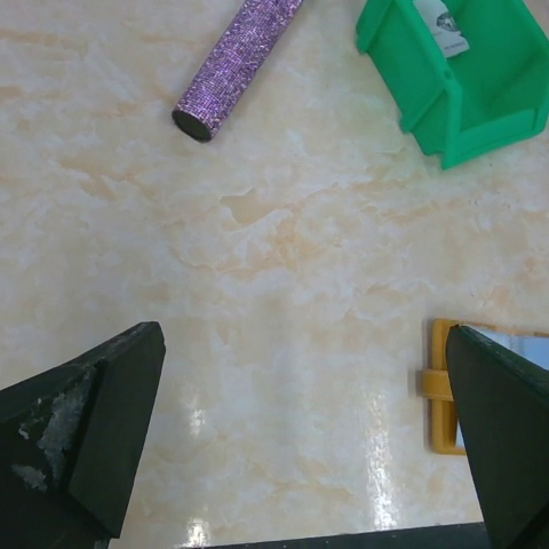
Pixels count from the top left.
the green bin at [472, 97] lateral position vs fingertips (centimeters; positive means right) = 16.5
forward reach from the gripper tips to the green bin (centimeters) = 35.6
